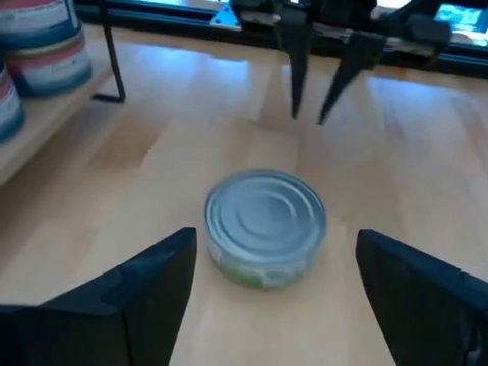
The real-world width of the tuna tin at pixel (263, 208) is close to 7.8 cm.
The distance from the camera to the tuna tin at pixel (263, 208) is 22.8 cm.
